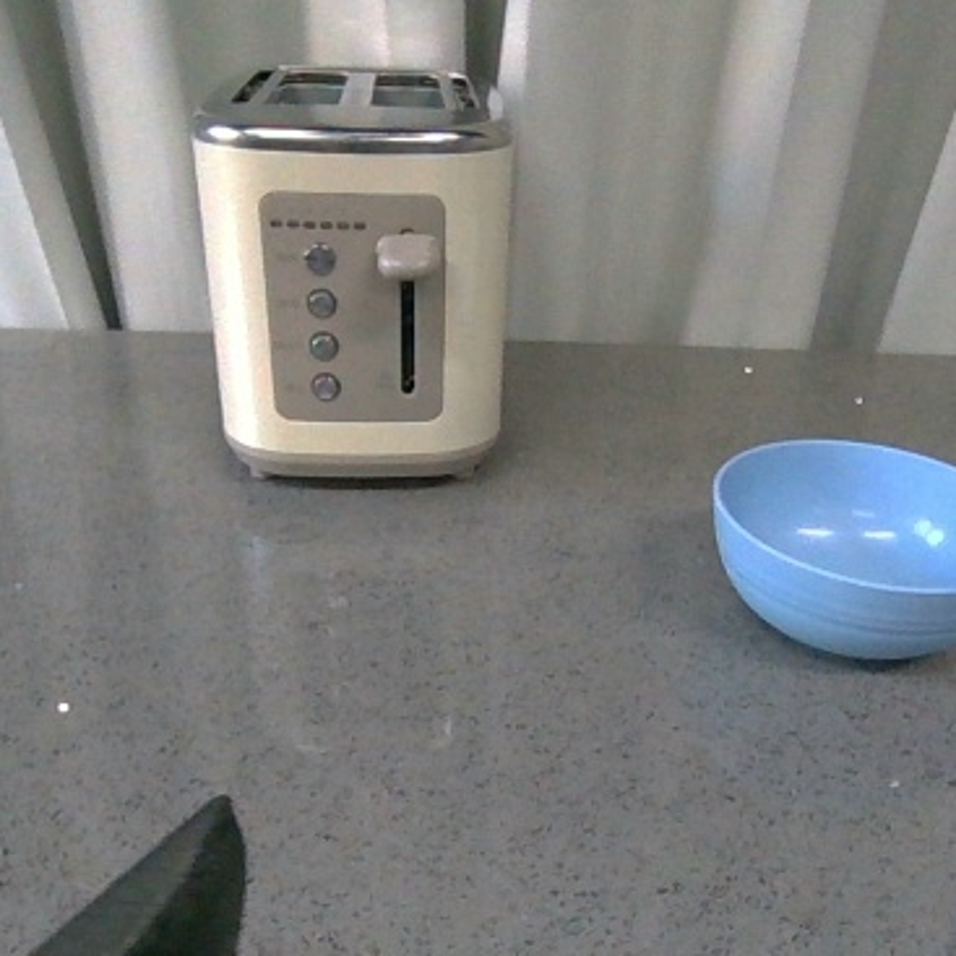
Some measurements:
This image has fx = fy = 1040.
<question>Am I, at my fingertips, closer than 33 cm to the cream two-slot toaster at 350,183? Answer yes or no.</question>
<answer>no</answer>
